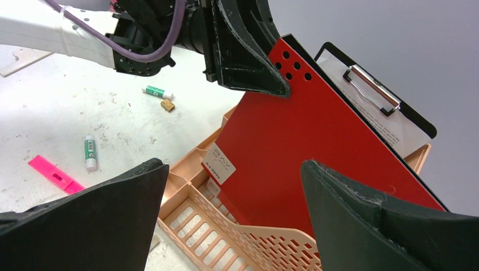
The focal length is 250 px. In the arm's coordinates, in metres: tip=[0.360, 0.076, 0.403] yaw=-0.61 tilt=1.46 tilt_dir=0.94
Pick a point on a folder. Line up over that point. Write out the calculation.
Folder: pixel (282, 132)
Spot straight below the gripper: (197, 255)
Gap right in the picture: about 0.075 m
Gap up in the picture: about 0.095 m
Picture right, in the arm's axes = (cos(yaw), sin(yaw)) = (cos(-0.61), sin(-0.61)) = (0.820, -0.573)
Picture up, in the arm's axes = (-sin(yaw), cos(yaw)) = (0.573, 0.820)
Move = gap right * picture right + gap up * picture up = 0.075 * (0.820, -0.573) + 0.095 * (0.573, 0.820) = (0.116, 0.035) m
Goal = tip + move = (0.360, 0.076) + (0.116, 0.035) = (0.476, 0.111) m
Distance to move = sqrt(0.116^2 + 0.035^2) = 0.121 m
Lined up to begin with (within 0.02 m)? 0.121 >= 0.02, so no
